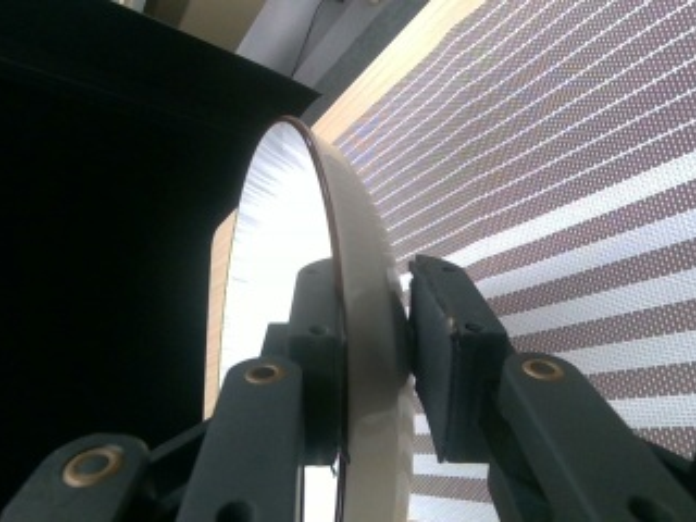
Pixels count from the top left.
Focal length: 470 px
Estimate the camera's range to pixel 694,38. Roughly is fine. Pixel 694,38 has a depth from the camera of 197 mm.
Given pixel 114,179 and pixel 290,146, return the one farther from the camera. As for pixel 114,179 and pixel 290,146, the farther away is pixel 114,179.
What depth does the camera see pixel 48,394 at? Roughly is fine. In camera coordinates, pixel 48,394 has a depth of 1138 mm.
